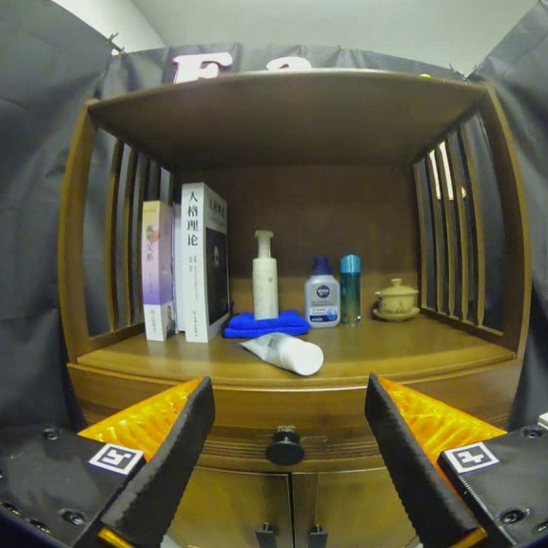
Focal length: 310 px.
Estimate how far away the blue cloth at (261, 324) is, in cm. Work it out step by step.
Real span ≈ 12.9 cm
Edges: (226, 326), (308, 322)
Span in pixels = √((308 - 226)² + (326 - 322)²) = 82 px
Distance from the camera = focal length · real span / span in pixels = 310 · 12.9 / 82 = 48.8 cm
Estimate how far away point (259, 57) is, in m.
1.17
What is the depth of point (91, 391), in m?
0.28
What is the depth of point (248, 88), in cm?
33.9
